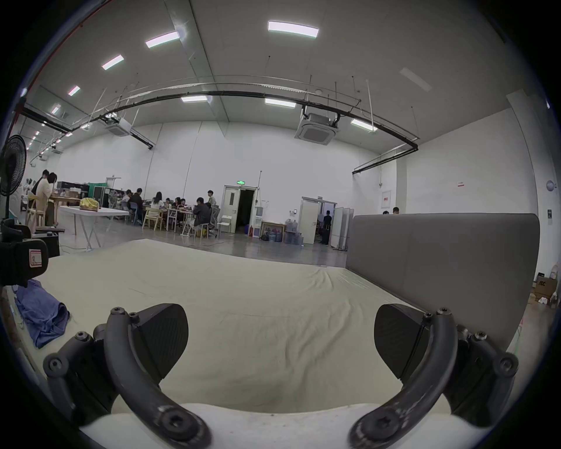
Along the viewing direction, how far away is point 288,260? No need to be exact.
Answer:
That's 13 feet.
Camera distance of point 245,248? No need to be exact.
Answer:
Approximately 15 feet.
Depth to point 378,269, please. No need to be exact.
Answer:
Around 3 feet.
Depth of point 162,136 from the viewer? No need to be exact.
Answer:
The camera is 21 feet from point 162,136.
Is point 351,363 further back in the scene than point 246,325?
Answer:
No
